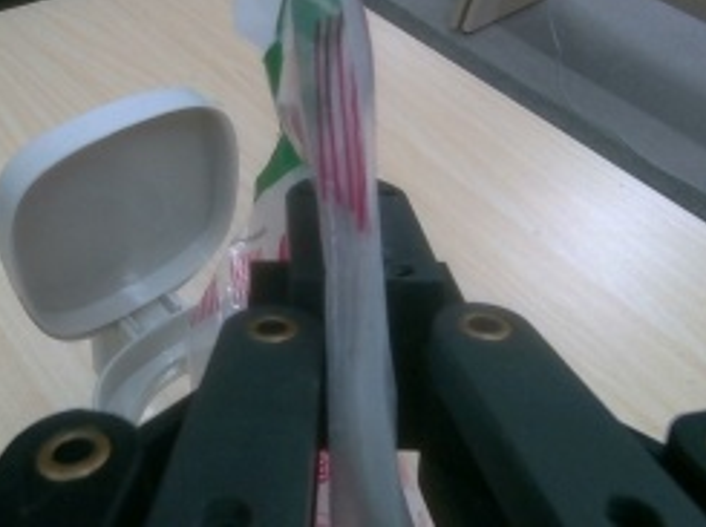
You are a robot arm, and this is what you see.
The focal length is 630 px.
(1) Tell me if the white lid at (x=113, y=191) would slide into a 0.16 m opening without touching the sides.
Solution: yes
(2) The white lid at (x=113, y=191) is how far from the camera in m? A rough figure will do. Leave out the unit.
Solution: 0.17
